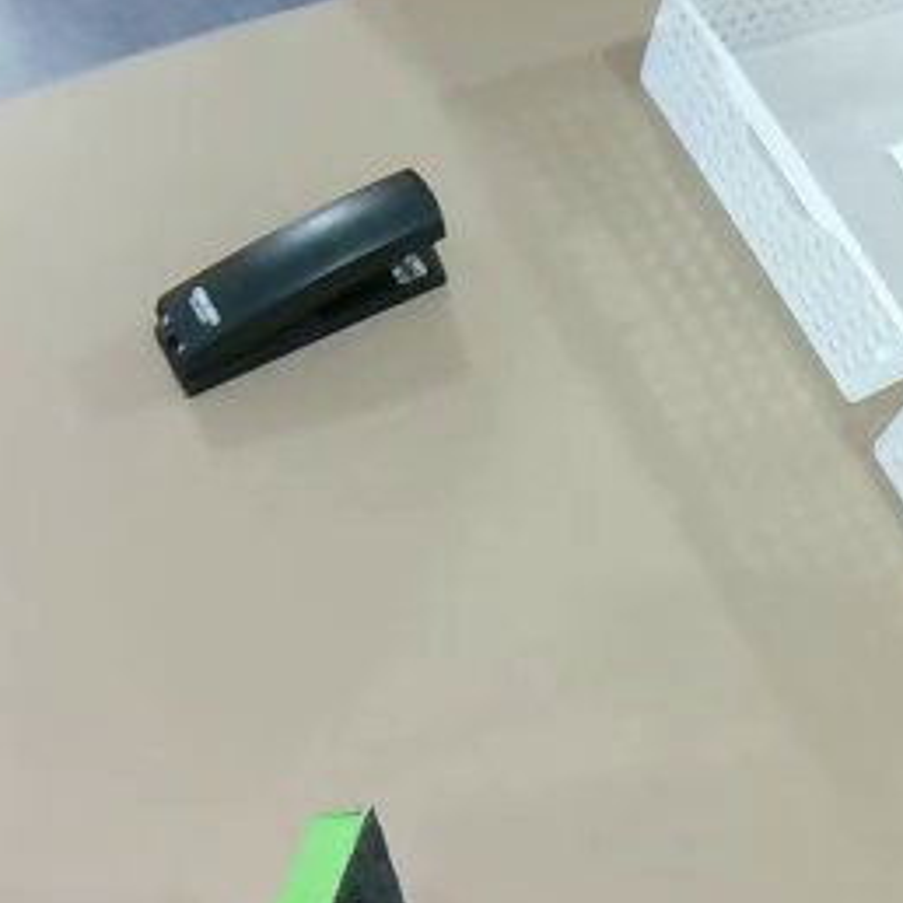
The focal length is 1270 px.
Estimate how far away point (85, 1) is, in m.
1.583
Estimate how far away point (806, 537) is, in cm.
53.3
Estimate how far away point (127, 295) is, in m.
0.485
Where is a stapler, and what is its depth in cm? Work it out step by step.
Pixel: (302, 281)
Endpoints: (159, 345), (443, 218)
Size in pixels = sqrt((443 - 159)^2 + (345 - 218)^2) = 311 px
Real size ≈ 11.9 cm
Distance = focal length * real size / size in pixels = 1270 * 11.9 / 311 = 48.6 cm
